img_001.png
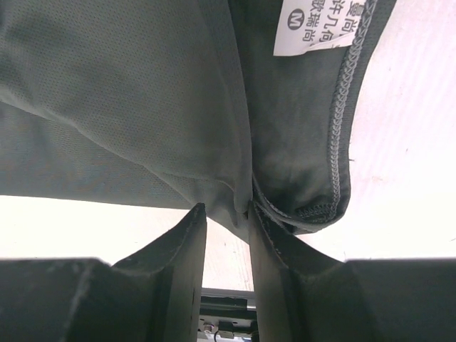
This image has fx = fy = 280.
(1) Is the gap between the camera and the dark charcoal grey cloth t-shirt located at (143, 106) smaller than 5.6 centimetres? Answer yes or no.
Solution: No
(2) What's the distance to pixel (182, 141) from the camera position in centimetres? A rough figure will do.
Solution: 13 centimetres
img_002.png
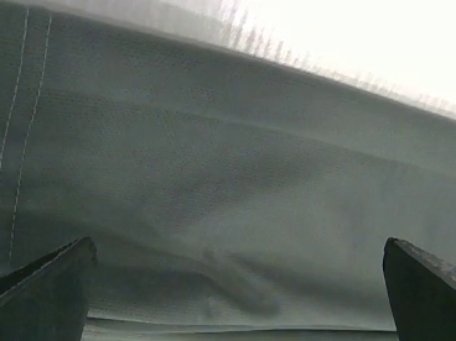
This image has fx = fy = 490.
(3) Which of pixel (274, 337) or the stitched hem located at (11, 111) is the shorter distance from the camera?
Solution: The stitched hem located at (11, 111)
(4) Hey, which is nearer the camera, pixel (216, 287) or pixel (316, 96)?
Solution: Pixel (316, 96)
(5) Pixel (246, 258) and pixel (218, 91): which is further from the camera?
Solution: Pixel (246, 258)
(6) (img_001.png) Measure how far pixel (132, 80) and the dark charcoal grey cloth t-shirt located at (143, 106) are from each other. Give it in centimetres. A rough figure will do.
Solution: 1 centimetre
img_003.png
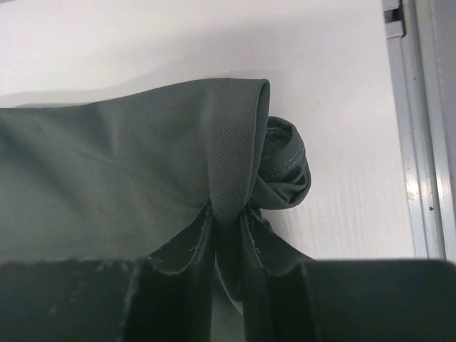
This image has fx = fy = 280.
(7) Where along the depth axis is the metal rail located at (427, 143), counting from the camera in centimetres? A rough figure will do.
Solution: 21 centimetres
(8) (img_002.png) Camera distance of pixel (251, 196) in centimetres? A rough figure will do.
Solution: 20 centimetres
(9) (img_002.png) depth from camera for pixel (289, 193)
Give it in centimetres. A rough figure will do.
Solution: 20 centimetres
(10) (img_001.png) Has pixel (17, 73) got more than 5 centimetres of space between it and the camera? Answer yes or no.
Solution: Yes
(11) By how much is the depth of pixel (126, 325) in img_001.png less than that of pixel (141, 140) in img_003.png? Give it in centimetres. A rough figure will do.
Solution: 14 centimetres
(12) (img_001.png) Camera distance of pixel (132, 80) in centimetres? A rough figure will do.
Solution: 11 centimetres
